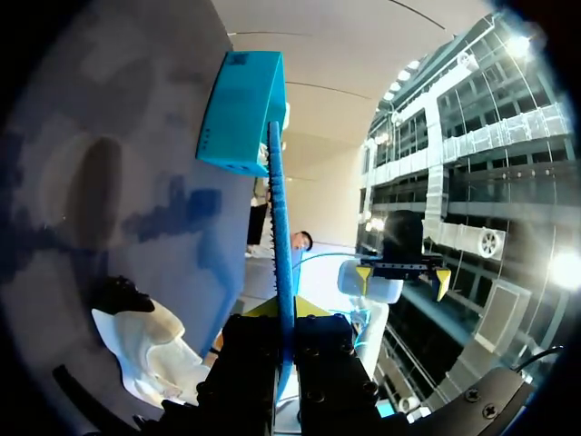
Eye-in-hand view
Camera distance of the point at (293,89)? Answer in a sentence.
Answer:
That's 199 centimetres.
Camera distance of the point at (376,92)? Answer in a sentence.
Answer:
That's 170 centimetres.
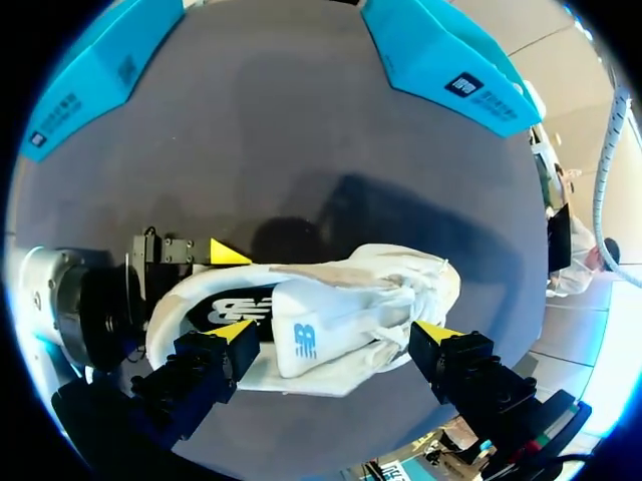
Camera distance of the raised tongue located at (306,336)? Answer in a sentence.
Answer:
That's 12 centimetres.
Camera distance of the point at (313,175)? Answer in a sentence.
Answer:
That's 21 centimetres.
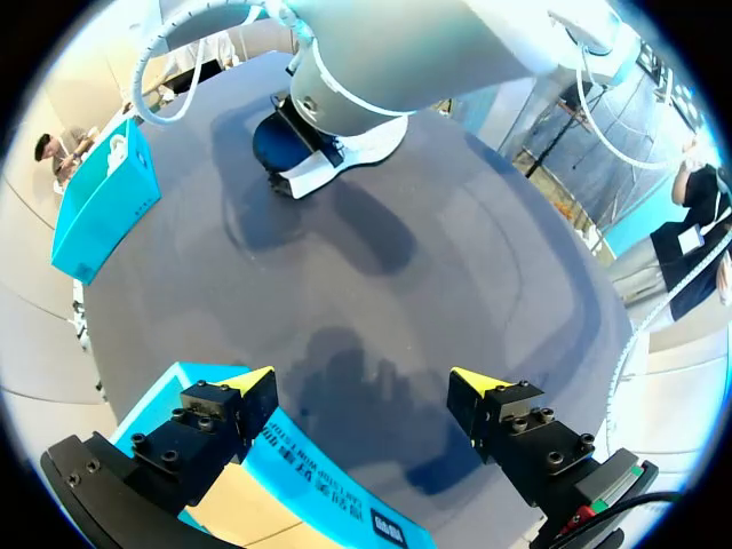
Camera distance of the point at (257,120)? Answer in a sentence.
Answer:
That's 44 centimetres.
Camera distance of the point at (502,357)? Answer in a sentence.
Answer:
That's 30 centimetres.
